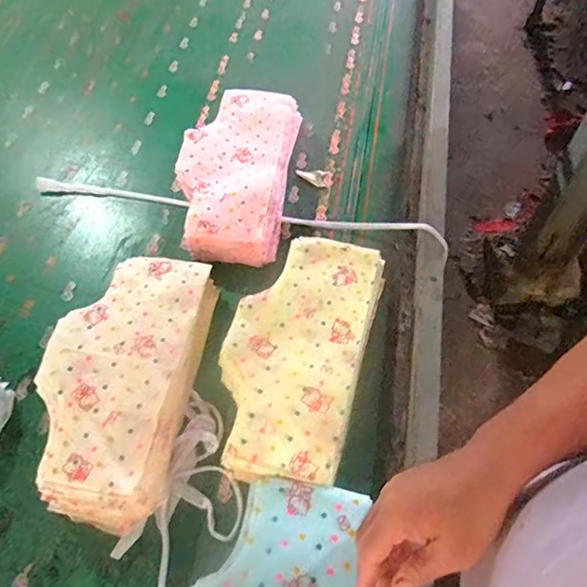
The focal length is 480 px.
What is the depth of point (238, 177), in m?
0.736
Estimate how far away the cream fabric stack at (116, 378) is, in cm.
60.9
